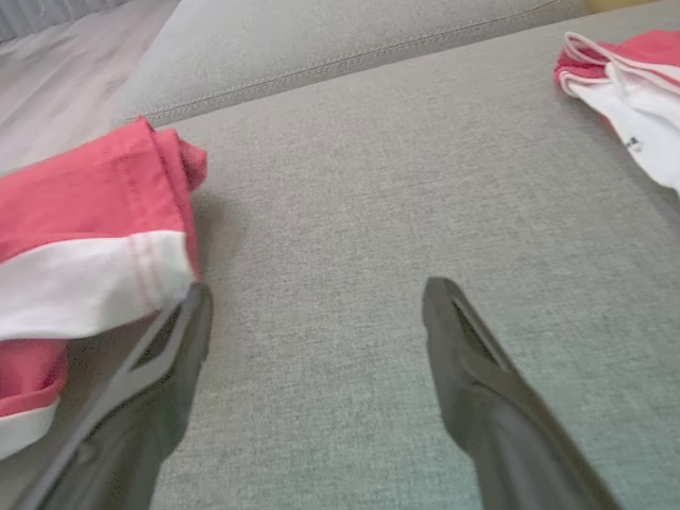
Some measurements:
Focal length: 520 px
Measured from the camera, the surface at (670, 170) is 7.4 in away.
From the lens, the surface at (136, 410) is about 2.9 in away.
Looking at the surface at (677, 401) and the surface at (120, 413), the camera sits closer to the surface at (120, 413).
